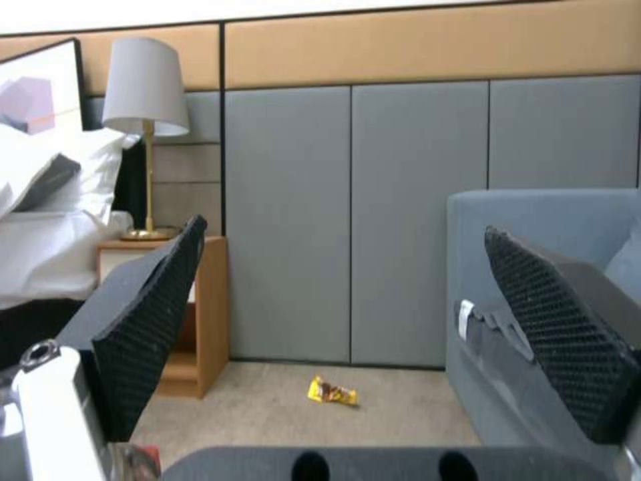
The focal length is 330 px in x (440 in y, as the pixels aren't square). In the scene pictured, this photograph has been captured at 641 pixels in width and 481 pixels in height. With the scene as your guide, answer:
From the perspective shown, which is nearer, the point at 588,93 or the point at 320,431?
the point at 320,431

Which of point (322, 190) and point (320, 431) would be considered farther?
point (322, 190)

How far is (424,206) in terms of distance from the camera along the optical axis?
50.26 inches

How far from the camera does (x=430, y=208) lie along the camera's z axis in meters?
1.275

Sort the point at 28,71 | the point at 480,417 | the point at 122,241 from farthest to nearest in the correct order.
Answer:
the point at 28,71 → the point at 122,241 → the point at 480,417

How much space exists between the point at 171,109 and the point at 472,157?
1132 millimetres

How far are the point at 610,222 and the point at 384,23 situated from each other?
90.8 cm

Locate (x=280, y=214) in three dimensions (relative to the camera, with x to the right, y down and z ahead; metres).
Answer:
(-0.169, -0.080, 1.339)

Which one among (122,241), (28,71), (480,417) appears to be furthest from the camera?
(28,71)

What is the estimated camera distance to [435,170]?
1.263 meters

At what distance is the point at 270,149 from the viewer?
132.6cm

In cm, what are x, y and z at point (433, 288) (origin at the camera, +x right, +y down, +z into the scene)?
(44.5, 14.3, 129.2)

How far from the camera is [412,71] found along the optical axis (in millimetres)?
1245

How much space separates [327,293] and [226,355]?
466mm

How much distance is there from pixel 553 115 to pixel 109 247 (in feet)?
5.348

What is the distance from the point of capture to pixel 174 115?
119.6 cm

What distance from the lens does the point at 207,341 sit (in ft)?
3.867

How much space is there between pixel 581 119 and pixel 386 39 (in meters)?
0.755

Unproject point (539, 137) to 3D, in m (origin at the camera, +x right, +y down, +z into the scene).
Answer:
(0.817, -0.290, 1.212)

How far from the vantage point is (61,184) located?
1.092m

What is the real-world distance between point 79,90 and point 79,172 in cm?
37.3

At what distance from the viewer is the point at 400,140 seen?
127.0 centimetres
